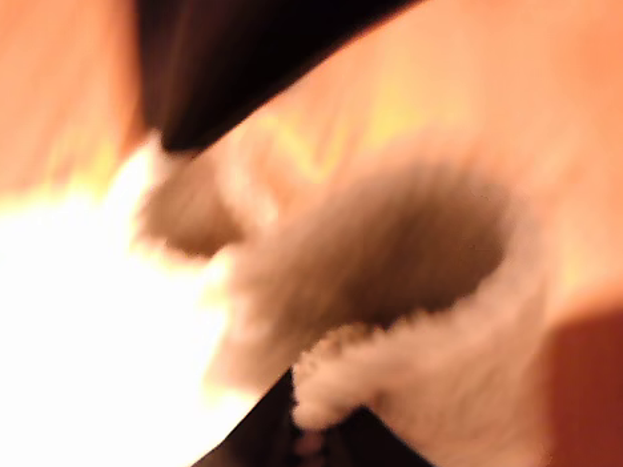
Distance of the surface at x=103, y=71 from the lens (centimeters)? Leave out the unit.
36.3
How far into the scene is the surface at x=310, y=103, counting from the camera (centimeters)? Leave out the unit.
30.0
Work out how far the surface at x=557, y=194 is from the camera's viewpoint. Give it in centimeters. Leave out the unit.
24.1
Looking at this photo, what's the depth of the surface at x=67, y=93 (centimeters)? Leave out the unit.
35.8
